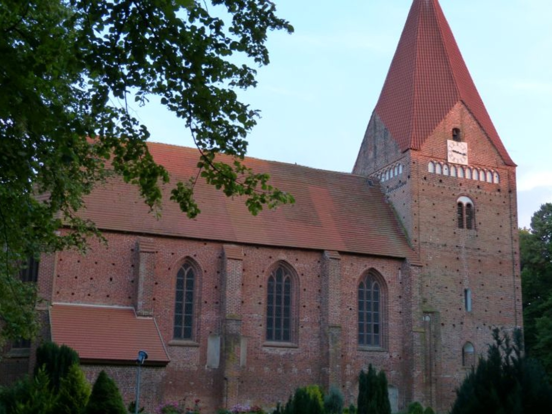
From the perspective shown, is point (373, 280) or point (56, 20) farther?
point (373, 280)

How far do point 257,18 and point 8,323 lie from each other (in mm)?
9151

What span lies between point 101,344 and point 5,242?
38.5 ft

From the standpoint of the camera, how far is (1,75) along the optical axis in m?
7.58

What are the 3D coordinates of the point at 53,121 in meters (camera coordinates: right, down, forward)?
(-2.48, -0.96, 8.17)

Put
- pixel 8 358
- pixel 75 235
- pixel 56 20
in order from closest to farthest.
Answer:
pixel 56 20 < pixel 75 235 < pixel 8 358

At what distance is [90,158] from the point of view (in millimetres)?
14062

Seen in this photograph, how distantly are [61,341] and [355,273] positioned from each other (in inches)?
475

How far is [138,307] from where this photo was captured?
25547 millimetres

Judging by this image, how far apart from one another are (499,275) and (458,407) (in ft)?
80.1

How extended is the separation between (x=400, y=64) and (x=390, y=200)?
6861mm

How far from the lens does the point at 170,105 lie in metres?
10.1

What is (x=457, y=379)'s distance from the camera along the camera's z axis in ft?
99.2

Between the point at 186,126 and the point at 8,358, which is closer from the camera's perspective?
the point at 186,126

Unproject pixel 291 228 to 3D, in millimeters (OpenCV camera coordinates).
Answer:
(626, 878, 29715)

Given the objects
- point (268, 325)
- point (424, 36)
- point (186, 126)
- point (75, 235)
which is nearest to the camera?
point (186, 126)

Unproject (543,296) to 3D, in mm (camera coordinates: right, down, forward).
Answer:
(14682, 4884, 40125)

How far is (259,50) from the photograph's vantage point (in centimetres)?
1024

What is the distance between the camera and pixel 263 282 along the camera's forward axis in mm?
28285

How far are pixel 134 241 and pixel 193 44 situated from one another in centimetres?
1783

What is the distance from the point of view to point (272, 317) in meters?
28.3

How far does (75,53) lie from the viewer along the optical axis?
350 inches

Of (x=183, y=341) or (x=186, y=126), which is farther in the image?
(x=183, y=341)
